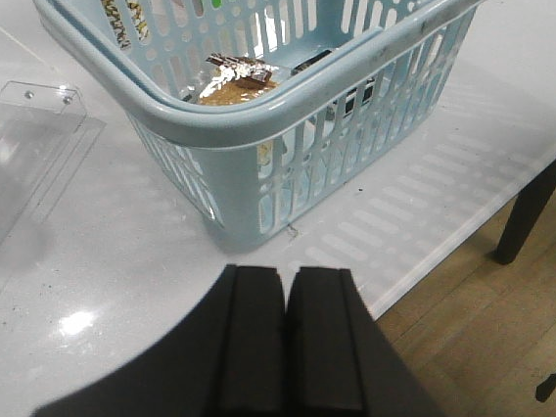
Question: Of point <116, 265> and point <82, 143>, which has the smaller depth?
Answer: point <116, 265>

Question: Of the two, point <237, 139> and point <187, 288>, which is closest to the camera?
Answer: point <237, 139>

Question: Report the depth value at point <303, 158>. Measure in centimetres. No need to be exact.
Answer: 34 cm

